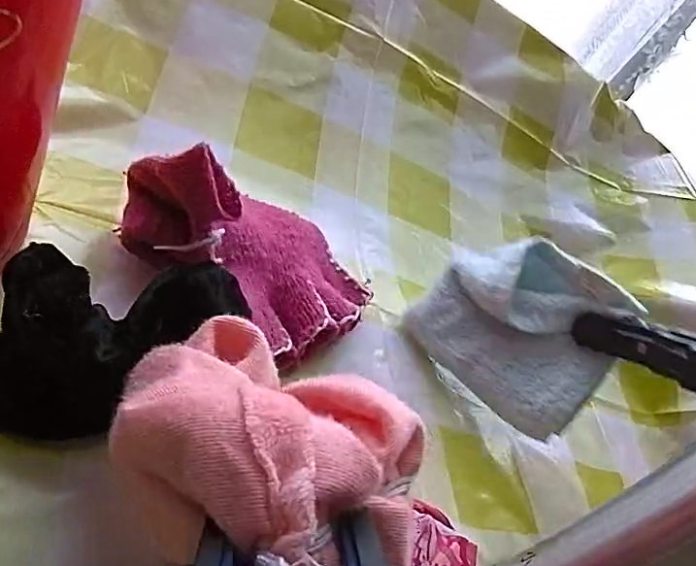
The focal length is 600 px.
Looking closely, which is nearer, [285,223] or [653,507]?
[653,507]

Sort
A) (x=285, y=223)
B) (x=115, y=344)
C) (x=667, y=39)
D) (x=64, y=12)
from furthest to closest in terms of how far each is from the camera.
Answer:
1. (x=667, y=39)
2. (x=285, y=223)
3. (x=115, y=344)
4. (x=64, y=12)

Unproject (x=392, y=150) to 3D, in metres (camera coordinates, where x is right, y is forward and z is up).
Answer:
(0.034, 0.438, 0.099)

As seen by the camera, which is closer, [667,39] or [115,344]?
[115,344]

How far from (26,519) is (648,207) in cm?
60.4

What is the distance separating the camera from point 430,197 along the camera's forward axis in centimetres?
44.6

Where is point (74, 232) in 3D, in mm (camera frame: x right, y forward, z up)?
(-121, 247, 25)

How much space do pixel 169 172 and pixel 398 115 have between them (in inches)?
10.24

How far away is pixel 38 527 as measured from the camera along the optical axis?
0.152 m

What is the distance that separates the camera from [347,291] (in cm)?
30.1

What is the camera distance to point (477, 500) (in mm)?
275

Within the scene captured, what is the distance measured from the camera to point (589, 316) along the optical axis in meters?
0.291

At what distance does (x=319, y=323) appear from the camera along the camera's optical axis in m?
0.263

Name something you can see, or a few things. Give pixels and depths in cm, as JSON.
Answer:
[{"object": "black fabric", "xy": [63, 355], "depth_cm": 16.3}, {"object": "pink cloth", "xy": [267, 443], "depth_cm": 10.5}]

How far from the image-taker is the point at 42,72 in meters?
0.155

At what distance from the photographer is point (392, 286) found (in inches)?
14.18

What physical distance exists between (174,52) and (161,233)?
0.569ft

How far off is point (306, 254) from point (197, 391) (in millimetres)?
175
